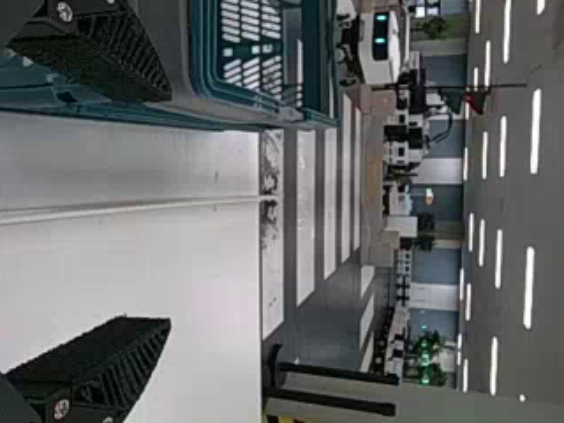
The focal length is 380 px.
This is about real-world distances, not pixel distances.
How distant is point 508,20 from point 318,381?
26.086 ft

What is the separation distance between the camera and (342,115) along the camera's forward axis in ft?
15.854

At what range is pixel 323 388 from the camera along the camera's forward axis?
2886 millimetres

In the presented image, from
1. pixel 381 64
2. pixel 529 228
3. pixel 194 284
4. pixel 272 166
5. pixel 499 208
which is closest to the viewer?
pixel 194 284

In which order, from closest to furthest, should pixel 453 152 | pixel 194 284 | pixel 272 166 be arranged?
pixel 194 284 → pixel 272 166 → pixel 453 152

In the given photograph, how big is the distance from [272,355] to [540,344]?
14.305 feet

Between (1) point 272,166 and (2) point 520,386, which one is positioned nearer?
(1) point 272,166

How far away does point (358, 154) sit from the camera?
607.3 centimetres

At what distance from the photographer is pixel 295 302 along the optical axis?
324.0 centimetres

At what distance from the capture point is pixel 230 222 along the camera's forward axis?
0.554 meters

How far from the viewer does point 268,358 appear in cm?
271.3

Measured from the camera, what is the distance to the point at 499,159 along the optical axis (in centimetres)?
795.3

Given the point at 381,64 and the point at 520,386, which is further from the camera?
the point at 520,386

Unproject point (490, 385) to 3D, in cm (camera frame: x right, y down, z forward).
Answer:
(437.8, 365.0, 764.8)

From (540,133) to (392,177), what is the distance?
4189 mm

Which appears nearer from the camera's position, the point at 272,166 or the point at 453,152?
the point at 272,166

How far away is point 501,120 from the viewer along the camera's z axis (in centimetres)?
789.7

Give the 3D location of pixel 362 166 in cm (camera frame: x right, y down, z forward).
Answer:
(138.9, -77.4, 649.3)

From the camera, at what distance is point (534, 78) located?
5569 millimetres

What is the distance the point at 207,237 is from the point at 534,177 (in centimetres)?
643.1

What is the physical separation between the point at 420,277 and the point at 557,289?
947.8 cm

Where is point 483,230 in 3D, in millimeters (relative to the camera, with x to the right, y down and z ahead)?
(5184, 477, 9406)

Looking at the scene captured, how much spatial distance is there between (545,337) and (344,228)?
305.5cm
